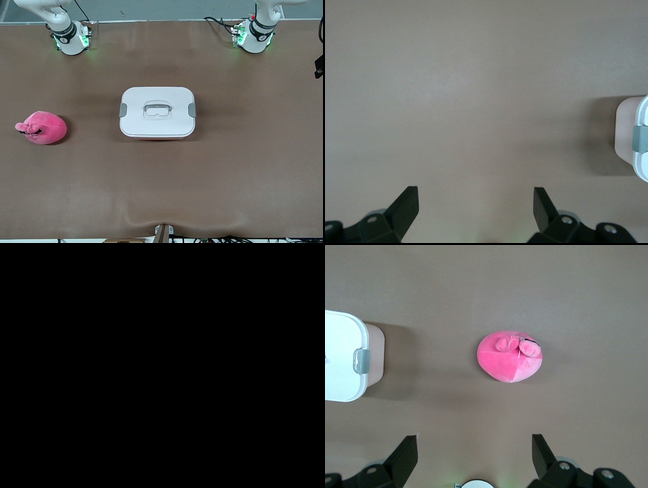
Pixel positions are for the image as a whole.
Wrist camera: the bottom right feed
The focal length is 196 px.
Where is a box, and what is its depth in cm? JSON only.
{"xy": [347, 356], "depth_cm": 50.8}
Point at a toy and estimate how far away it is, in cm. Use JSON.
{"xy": [509, 356], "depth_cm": 49.3}
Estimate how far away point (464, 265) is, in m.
0.61
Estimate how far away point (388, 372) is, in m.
0.67
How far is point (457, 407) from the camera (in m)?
0.68
